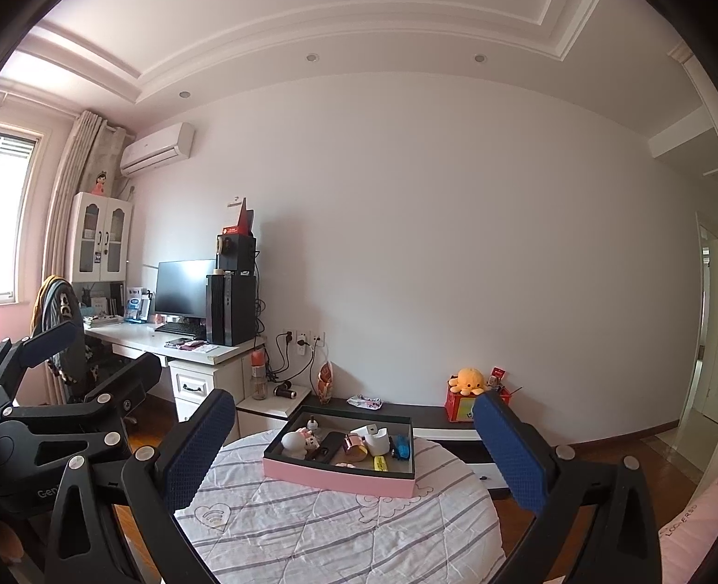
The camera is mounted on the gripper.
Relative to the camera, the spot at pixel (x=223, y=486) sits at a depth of 0.383 metres.
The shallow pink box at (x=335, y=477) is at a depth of 0.426 metres.
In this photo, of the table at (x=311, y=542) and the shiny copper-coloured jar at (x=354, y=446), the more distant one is the shiny copper-coloured jar.
